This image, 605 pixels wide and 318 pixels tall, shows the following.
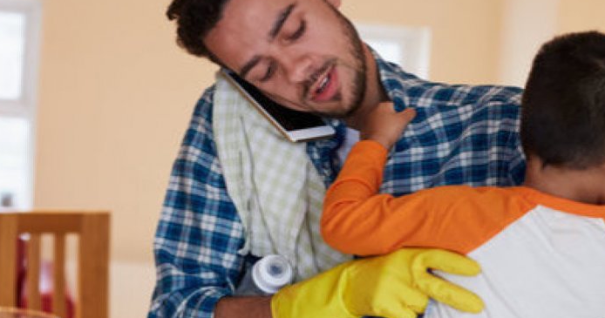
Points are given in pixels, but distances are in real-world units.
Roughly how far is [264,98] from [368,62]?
173 mm

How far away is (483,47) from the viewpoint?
6.23 m

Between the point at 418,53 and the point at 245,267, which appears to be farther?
the point at 418,53

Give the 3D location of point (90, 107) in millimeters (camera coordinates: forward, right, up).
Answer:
(5807, -1165, 282)

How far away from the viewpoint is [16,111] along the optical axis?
590 cm

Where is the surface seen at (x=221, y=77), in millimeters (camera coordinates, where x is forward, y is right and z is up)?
(1516, -115, 117)

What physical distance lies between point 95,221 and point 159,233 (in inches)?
56.8

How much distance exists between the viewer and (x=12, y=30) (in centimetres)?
592

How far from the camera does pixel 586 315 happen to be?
1196 millimetres

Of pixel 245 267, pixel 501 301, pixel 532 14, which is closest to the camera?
pixel 501 301

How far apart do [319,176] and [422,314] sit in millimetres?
267

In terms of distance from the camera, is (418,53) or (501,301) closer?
(501,301)

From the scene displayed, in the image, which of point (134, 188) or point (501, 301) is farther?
point (134, 188)

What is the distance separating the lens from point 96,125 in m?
5.82

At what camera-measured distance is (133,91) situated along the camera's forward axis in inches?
230

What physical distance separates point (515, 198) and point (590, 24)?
443cm

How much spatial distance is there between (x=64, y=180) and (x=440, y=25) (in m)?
2.31

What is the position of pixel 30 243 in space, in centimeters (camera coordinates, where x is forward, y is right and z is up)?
(273, -70, -22)

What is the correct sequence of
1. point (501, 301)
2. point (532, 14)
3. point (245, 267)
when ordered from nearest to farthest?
point (501, 301) → point (245, 267) → point (532, 14)

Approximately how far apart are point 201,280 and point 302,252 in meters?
0.15

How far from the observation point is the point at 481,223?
1190mm

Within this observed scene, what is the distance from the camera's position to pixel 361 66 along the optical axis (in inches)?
57.9

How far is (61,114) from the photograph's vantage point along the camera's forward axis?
578 centimetres
